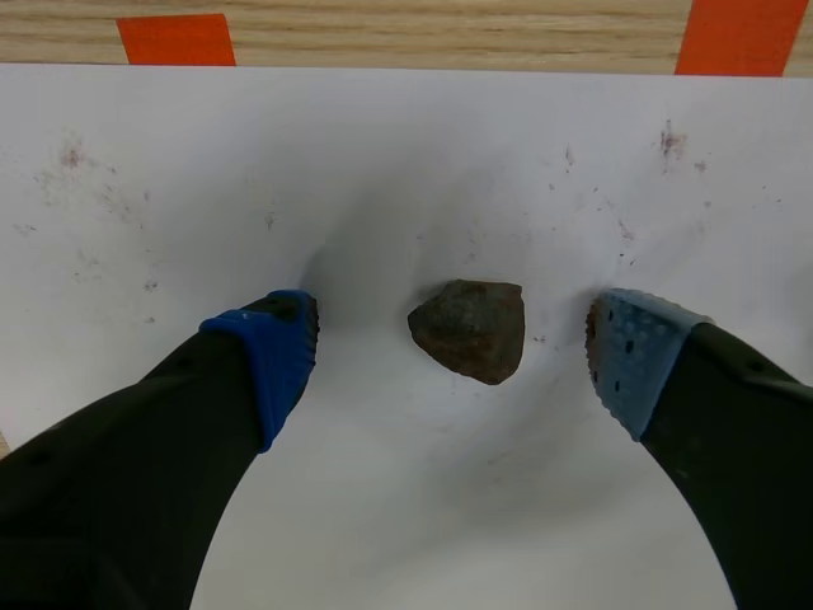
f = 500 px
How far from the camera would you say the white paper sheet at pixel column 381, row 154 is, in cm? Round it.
10 centimeters
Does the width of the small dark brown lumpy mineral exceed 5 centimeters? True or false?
False
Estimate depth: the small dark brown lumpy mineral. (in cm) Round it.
10 centimeters
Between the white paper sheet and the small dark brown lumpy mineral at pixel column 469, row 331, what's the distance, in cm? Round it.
4 centimeters
